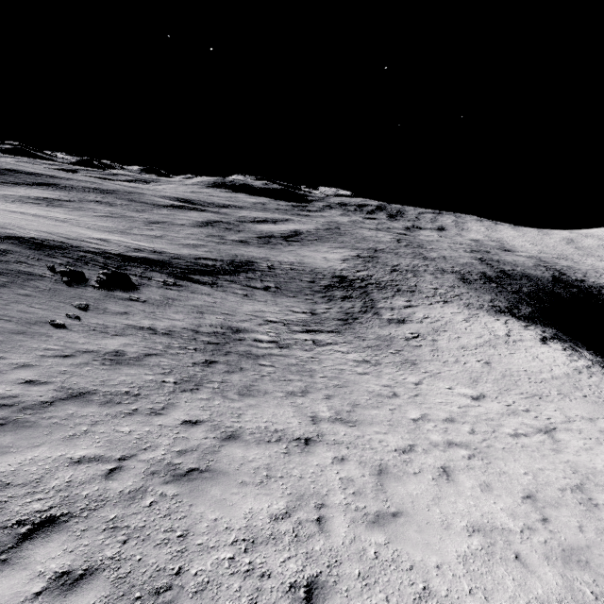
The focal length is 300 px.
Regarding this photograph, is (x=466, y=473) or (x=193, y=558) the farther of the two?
(x=466, y=473)

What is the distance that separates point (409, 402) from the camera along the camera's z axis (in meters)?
13.7

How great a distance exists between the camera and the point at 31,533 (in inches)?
170

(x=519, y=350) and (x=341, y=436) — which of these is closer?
(x=341, y=436)

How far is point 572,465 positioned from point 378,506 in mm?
8416

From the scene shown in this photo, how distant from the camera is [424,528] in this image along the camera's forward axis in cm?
638

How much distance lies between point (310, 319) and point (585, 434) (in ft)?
57.7

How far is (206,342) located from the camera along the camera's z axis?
49.6 ft

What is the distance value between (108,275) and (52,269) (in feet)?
9.25

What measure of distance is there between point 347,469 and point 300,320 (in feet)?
55.8

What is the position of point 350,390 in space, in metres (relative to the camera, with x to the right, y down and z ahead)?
(2.22, 4.04, 13.81)

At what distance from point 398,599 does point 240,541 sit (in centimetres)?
267

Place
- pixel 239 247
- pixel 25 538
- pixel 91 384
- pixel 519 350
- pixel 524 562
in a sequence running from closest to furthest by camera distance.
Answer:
pixel 25 538 < pixel 524 562 < pixel 91 384 < pixel 519 350 < pixel 239 247

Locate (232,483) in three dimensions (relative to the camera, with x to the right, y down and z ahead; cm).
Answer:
(-146, 382, 634)

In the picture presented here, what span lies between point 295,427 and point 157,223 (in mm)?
54960

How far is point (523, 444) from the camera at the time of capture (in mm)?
11344

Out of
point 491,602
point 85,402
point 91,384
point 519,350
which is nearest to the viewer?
point 491,602

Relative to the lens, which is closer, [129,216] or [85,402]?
[85,402]

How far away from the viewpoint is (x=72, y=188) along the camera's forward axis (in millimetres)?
75500

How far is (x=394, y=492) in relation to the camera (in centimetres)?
739

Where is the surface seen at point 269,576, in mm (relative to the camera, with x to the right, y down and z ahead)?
(-501, 4216, 4645)

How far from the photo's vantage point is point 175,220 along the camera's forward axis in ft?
200

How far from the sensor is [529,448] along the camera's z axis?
11133 mm
